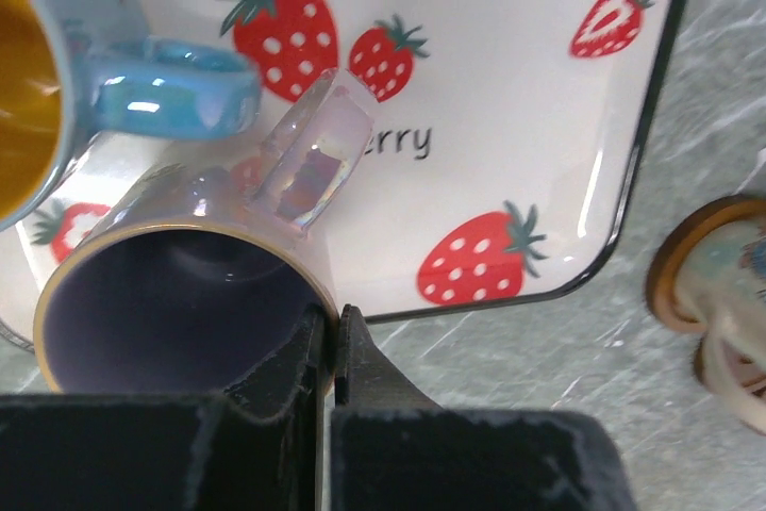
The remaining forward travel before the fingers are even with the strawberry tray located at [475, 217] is 110 millimetres.
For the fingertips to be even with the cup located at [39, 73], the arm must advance 95 millimetres.
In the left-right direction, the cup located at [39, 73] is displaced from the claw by 126 millimetres left.
